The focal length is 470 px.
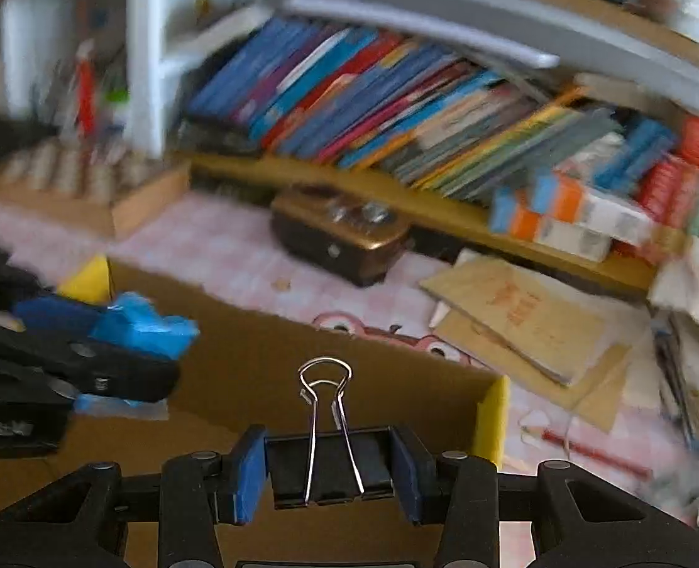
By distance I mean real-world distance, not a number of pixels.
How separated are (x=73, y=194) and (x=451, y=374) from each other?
0.466 meters

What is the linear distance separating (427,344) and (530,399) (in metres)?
0.104

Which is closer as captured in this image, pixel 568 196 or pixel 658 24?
pixel 658 24

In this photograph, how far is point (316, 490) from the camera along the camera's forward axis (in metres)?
0.117

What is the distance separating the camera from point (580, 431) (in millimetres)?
340

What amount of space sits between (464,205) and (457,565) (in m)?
0.555

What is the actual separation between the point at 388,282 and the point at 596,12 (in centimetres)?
36.0

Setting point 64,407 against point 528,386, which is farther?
point 528,386

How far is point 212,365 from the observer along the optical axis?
0.269 metres

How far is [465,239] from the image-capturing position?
1.836 ft

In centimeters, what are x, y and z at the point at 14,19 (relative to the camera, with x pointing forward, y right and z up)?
(60.7, -61.6, 51.8)

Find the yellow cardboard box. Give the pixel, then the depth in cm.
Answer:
[494,409], 20.3 cm

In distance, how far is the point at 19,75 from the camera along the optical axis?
682 mm

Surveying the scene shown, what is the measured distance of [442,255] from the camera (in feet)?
1.788

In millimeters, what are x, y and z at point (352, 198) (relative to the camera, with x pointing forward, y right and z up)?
(490, 3, 90)

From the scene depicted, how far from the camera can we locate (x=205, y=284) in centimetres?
43.6

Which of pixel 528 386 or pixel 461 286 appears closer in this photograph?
pixel 528 386

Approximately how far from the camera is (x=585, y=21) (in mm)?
437
